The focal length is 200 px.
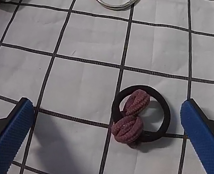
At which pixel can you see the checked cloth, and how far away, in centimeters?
(75, 39), 13.6 centimeters

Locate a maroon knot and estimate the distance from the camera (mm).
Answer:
(137, 117), 111 mm

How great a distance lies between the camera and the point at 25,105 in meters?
0.105

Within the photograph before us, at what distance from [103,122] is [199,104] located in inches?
2.47

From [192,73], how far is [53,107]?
95 mm

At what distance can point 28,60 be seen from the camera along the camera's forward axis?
131 millimetres

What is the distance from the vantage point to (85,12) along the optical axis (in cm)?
14.3

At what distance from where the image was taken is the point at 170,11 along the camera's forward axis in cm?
14.3

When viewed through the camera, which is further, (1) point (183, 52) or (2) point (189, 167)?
(1) point (183, 52)

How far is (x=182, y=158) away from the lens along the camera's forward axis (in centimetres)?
11.3

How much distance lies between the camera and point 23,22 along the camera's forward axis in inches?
5.52

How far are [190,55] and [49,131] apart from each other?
0.354 ft

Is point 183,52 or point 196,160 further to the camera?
point 183,52

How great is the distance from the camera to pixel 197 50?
0.133m

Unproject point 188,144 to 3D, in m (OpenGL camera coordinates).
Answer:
(0.050, -0.038, -0.115)

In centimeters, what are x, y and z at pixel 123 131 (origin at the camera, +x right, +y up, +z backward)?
(0.9, -2.4, -10.4)

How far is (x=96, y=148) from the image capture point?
0.116m

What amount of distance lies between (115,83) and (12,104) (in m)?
0.069
